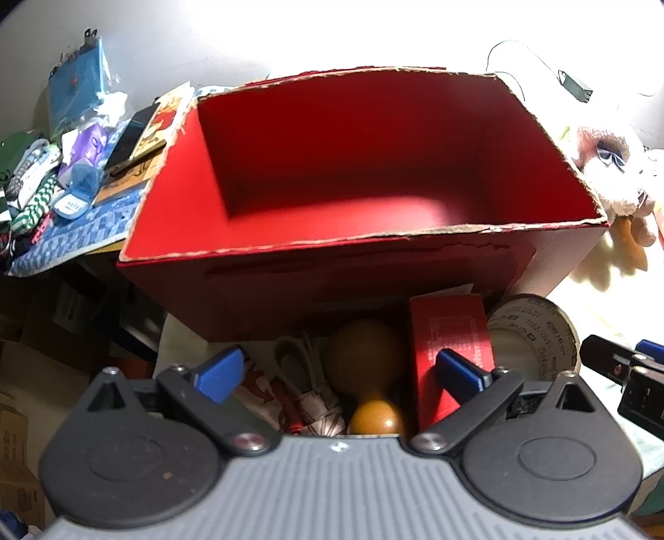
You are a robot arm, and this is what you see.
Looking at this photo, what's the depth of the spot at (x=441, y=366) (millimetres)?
Its depth is about 131 millimetres.
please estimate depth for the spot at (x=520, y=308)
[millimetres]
It's roughly 193 millimetres from the lens.
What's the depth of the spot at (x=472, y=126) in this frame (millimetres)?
Close to 269 millimetres.
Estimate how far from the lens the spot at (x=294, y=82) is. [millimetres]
227 millimetres from the camera.
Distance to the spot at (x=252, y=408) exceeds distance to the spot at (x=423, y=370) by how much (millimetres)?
It's 39 millimetres farther away.
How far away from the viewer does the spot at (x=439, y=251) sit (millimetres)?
Looks like 141 millimetres.
